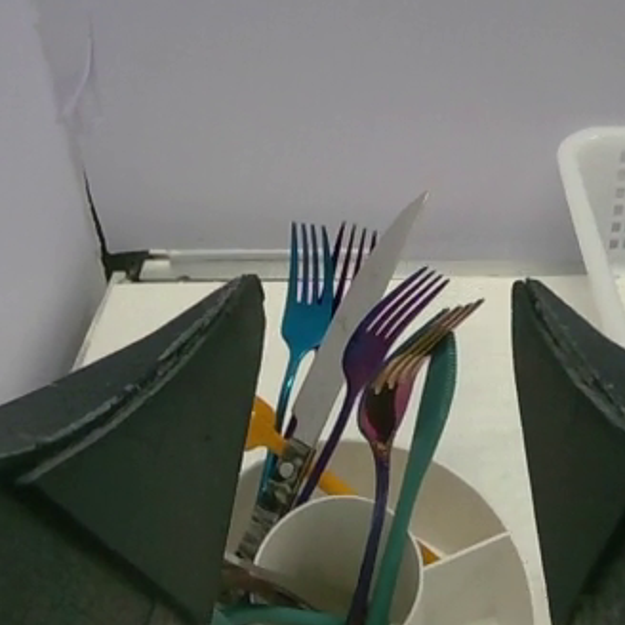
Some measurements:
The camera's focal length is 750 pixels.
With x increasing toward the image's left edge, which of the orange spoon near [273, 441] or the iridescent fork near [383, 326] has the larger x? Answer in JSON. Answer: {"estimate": "the orange spoon"}
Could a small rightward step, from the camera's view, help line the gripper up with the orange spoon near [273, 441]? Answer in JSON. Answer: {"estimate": "no"}
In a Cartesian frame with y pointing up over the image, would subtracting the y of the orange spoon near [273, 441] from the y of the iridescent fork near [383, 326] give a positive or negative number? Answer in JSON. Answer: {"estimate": "positive"}
